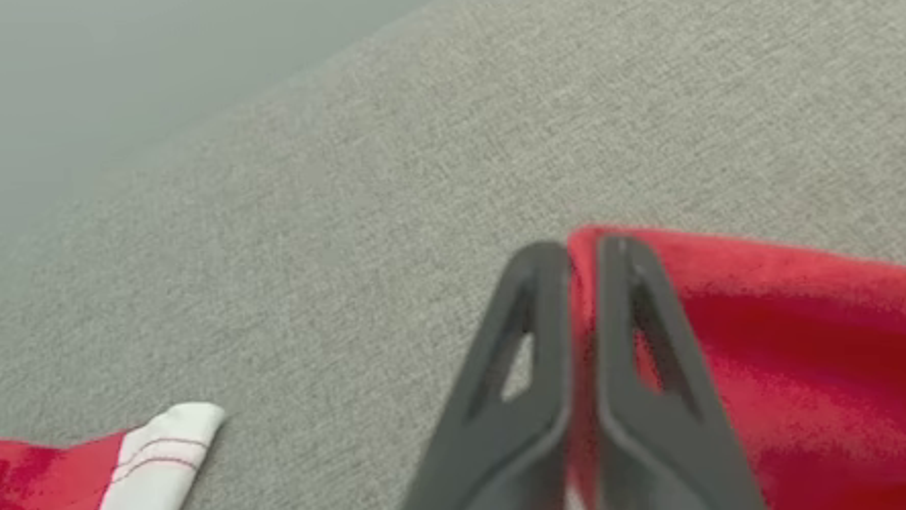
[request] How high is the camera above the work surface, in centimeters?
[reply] 17.5
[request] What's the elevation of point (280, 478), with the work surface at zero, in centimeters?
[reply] 0.0
